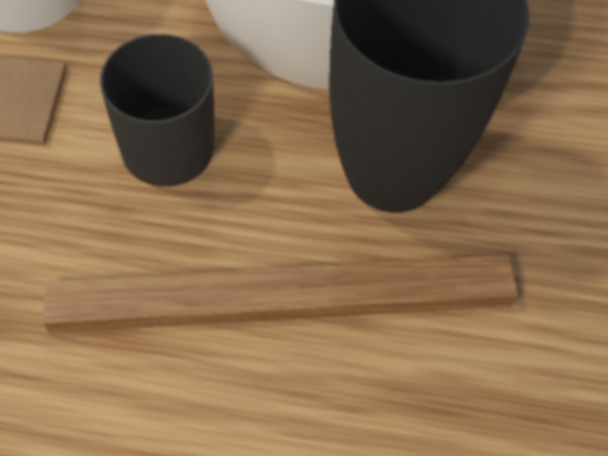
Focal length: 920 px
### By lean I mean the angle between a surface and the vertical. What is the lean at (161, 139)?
Approx. 1°

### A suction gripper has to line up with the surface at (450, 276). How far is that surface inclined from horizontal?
Approx. 0°

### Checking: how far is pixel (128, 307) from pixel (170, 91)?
Approx. 12.5cm

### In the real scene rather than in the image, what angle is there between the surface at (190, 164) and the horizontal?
Approx. 87°

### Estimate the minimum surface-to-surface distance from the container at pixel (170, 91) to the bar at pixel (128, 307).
Approx. 5.7cm

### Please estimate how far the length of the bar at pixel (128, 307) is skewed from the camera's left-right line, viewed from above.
Approx. 5°

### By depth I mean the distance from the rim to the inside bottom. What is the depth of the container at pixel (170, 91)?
Approx. 5.5cm

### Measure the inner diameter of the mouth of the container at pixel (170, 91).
Approx. 5.2cm

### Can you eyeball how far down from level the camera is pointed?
Approx. 60°

